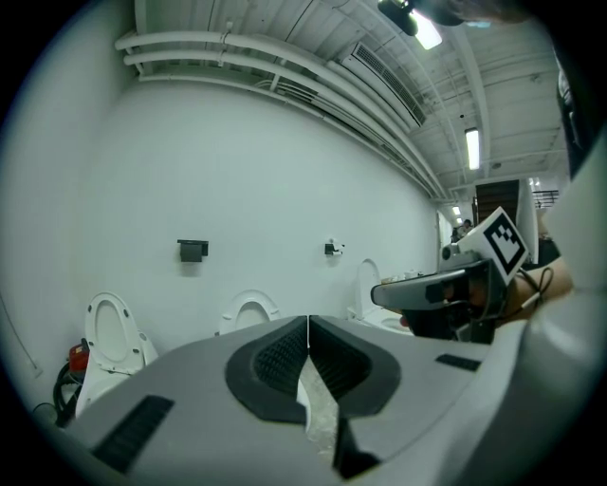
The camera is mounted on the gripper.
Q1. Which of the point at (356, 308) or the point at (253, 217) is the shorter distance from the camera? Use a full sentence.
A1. Of the point at (356, 308) and the point at (253, 217), the one in front from the camera's view is the point at (253, 217).

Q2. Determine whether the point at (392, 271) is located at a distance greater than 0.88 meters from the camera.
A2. yes

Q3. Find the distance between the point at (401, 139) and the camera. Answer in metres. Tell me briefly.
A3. The scene depth at the point at (401, 139) is 1.44 meters.

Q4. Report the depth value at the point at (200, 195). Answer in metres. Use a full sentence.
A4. The distance between the lens and the point at (200, 195) is 0.82 meters.

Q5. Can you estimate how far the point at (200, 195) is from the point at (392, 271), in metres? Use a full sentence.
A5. Between the point at (392, 271) and the point at (200, 195), the distance is 2.49 meters.

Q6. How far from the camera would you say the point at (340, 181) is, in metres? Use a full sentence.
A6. The range from the camera to the point at (340, 181) is 1.45 meters.

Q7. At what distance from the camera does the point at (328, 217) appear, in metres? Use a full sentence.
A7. From the look of it, the point at (328, 217) is 1.36 meters from the camera.

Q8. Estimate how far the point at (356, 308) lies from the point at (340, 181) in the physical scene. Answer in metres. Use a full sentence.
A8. A straight line from the point at (340, 181) to the point at (356, 308) would be 1.29 meters long.

